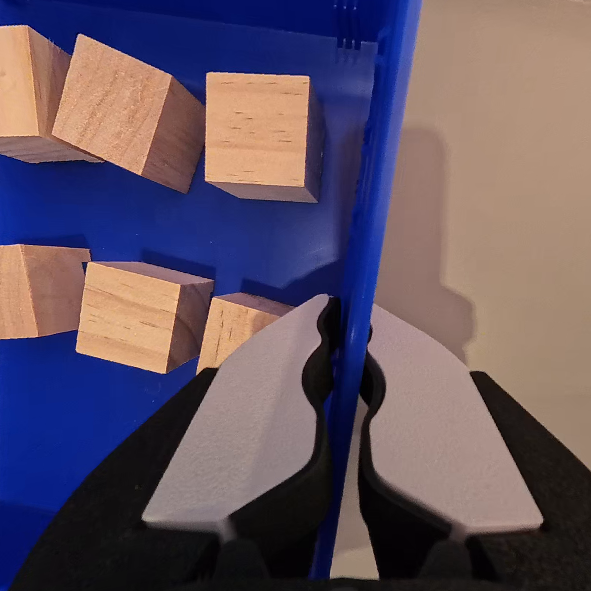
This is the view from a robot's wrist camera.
Please verify whether the lens is less than 40cm from the spot at pixel (372, 15).
=> Yes
Which of the spot at pixel (67, 374) or the spot at pixel (182, 551) is the shorter distance from the camera?
=> The spot at pixel (182, 551)
camera to the spot at pixel (548, 6) distance pls
=> 17.1cm
the depth at the spot at pixel (547, 436)?
=> 6.9cm
For this image, determine the depth of the spot at pixel (413, 548).
=> 6.2cm
